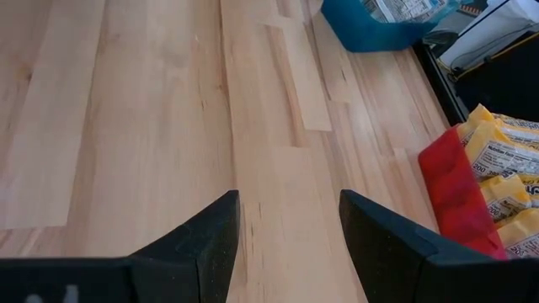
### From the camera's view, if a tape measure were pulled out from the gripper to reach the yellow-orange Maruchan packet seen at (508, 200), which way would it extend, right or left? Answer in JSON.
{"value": "right"}

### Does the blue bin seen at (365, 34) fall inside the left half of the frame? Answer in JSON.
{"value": "no"}

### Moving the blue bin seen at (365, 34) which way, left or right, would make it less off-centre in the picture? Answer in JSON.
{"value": "left"}

